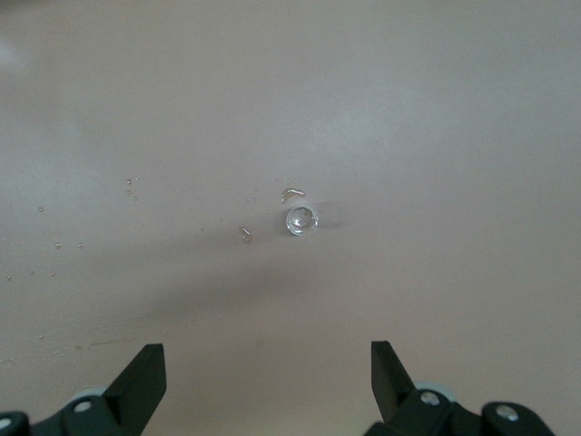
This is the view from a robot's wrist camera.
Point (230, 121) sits 0.61m from the camera.
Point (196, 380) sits 0.67m from the camera.
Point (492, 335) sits 0.66m from the camera.
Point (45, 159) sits 0.62m from the camera.
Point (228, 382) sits 0.67m from the camera.
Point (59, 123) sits 0.62m from the camera.
